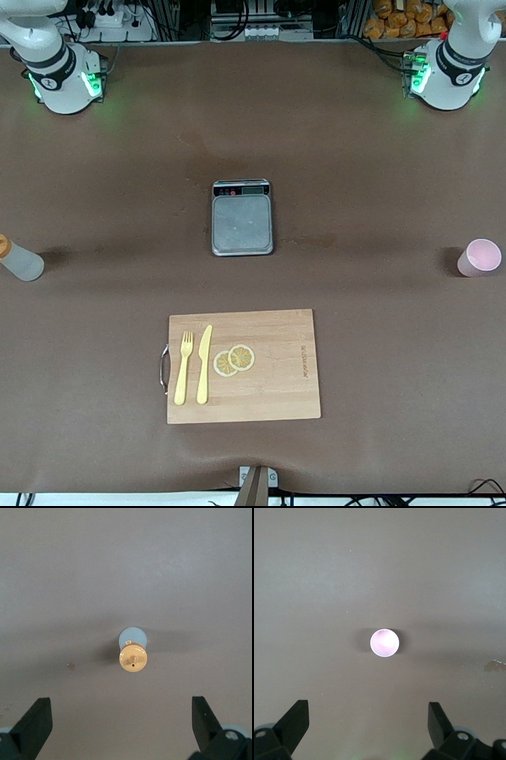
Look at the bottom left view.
sideways offset the bottle near (133,649) vs gripper
Measure in centimetres. Reply in plain English.
Seen from the wrist camera, the bottle near (133,649) is offset from the fingertips by 0.4 cm right.

How far does the hand need to go straight ahead to be even with the bottle near (133,649)? Measure in centimetres. Reply in plain English.
In the pointing direction, the distance still to close between the jaws and the bottle near (133,649) is 28.1 cm.

